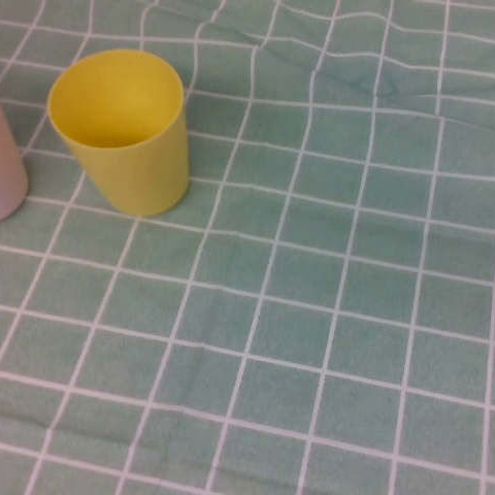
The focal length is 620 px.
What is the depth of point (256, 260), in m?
0.409
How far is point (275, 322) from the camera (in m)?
0.389
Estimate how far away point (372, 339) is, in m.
0.385
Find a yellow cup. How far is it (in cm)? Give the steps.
Pixel: (121, 129)
Edge pixels: (85, 58), (184, 195)
Size in pixels = sqrt((184 - 85)**2 + (195 - 58)**2) = 169 px
Physical size ~ 10.4 cm
Distance from the camera = focal length * physical size / size in pixels = 620 * 10.4 / 169 = 38.2 cm
